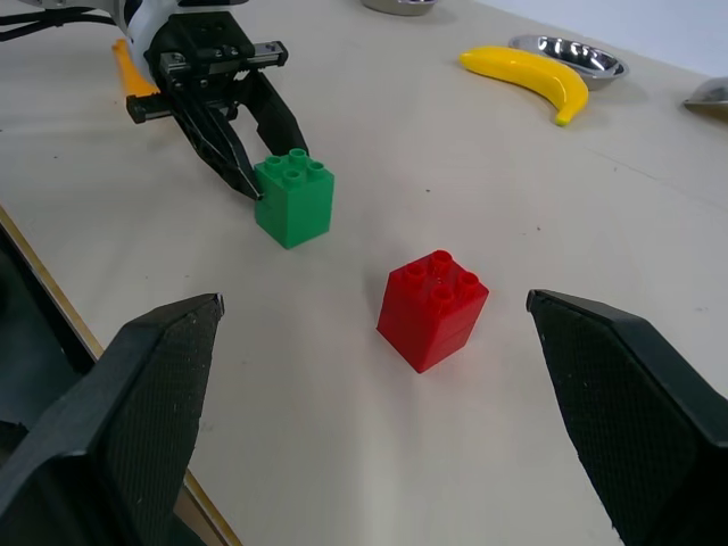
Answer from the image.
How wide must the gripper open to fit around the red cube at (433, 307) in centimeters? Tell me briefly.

That'd be about 4.9 cm.

